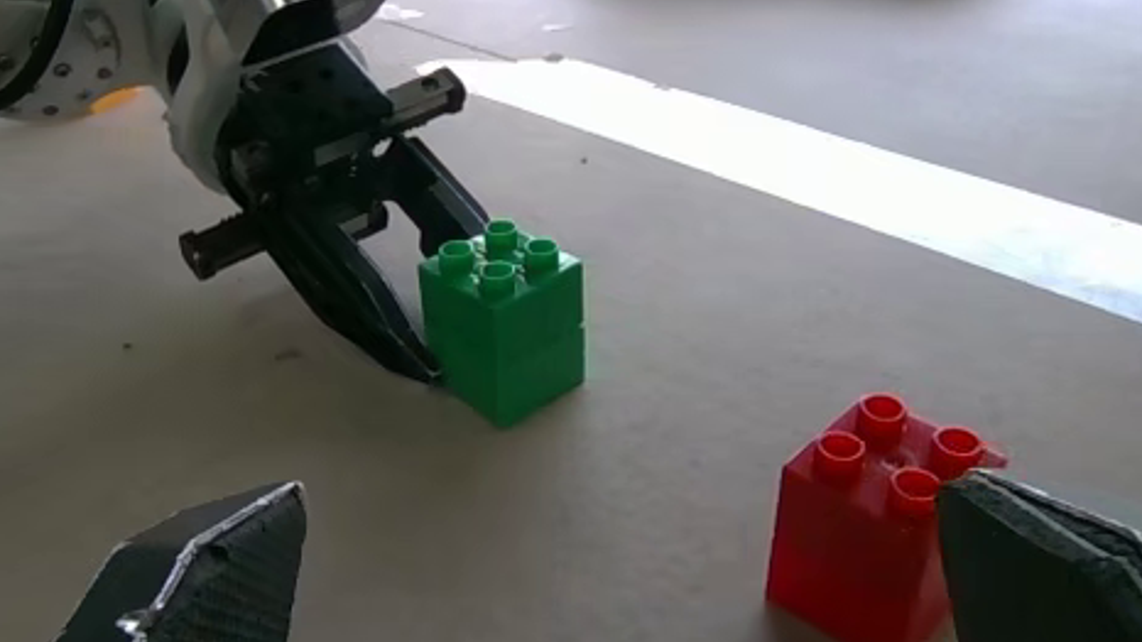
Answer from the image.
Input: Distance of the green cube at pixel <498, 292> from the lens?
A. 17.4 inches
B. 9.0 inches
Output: B
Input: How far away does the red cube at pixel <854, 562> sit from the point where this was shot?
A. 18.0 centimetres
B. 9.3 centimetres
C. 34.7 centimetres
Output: A
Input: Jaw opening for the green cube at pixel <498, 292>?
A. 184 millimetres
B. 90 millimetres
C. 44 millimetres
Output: C
